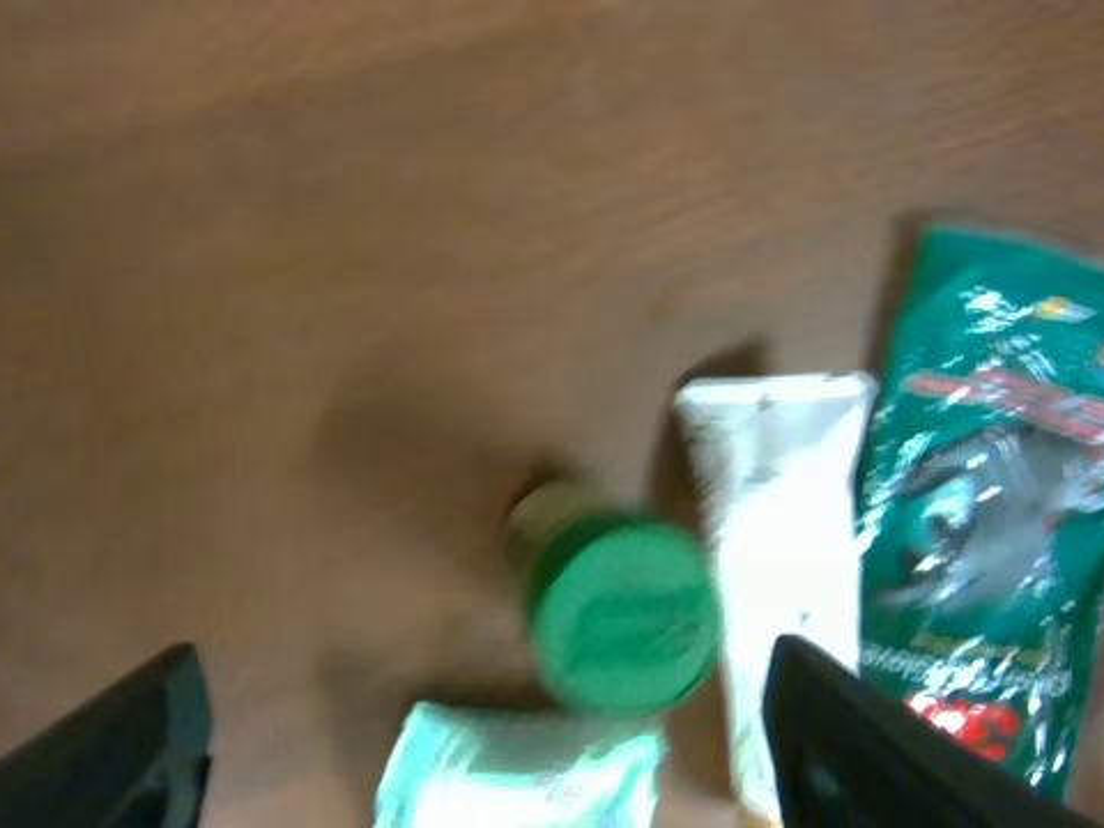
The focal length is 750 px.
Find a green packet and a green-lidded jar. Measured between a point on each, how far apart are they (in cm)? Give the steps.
Green packet: at (493, 769), depth ≈ 29.7 cm
Green-lidded jar: at (615, 571), depth ≈ 24.6 cm
Gap across the image ≈ 9.8 cm
Depth gap = 29.7 - 24.6 = 5.1 cm
Total distance = sqrt(gap across the image^2 + depth gap^2) = sqrt(9.8^2 + 5.1^2) = 11.0 cm
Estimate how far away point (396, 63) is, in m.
0.30
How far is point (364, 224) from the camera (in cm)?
30.3
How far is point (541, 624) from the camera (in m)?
0.24
